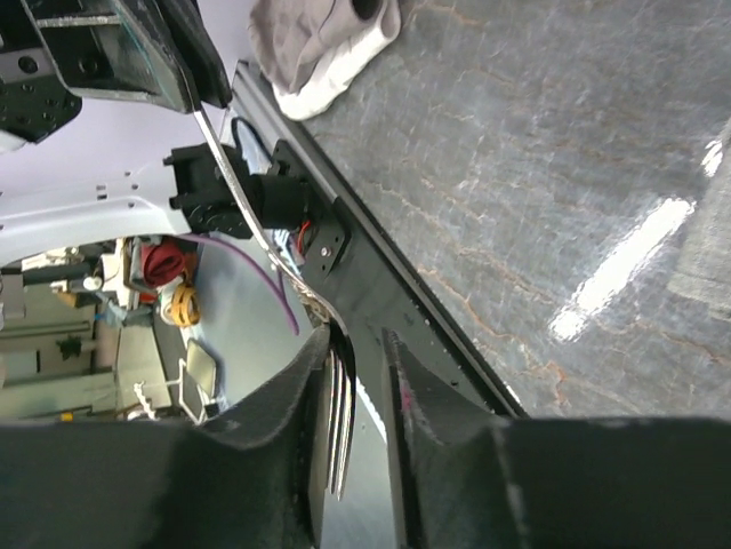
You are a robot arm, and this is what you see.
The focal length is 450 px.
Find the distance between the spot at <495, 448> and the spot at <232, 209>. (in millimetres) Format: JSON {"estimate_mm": 428}
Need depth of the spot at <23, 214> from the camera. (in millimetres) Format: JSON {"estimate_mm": 389}
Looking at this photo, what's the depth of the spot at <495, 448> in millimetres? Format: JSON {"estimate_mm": 42}
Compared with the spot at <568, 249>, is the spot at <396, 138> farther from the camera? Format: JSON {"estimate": true}
